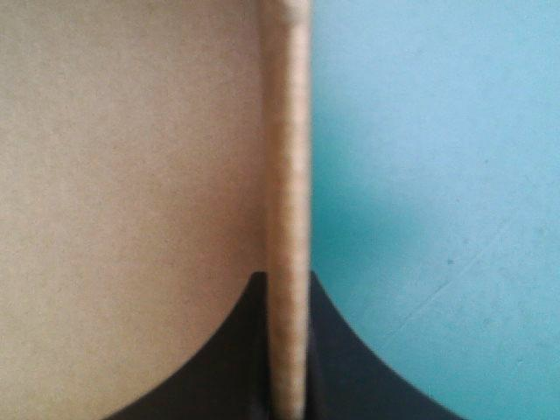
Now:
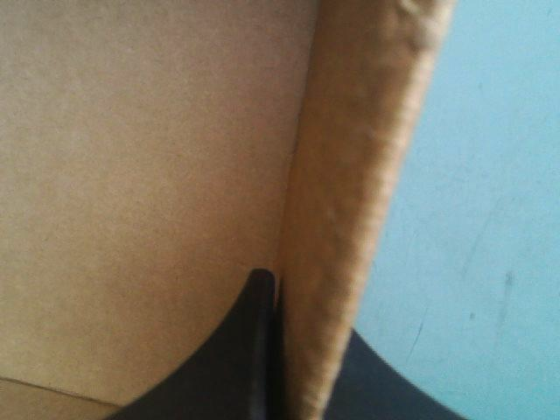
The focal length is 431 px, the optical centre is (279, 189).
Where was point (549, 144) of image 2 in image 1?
out of view
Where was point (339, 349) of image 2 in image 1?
on the gripper
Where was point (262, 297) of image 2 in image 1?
on the gripper
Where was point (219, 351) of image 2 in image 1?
on the gripper
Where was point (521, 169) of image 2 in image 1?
out of view
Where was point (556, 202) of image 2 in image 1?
out of view
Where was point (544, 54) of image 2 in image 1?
out of view
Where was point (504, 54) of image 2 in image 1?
out of view
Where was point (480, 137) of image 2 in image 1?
out of view
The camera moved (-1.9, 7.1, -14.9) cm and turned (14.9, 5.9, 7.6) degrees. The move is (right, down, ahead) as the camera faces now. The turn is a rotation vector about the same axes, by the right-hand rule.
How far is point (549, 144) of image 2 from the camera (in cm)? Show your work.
Match in image 1: out of view, so can't triangulate
Depth by eye ≈ 31.0 cm
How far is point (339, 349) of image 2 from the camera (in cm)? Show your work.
Match in image 1: it moves with the camera, so can't triangulate
Depth by eye ≈ 8.0 cm
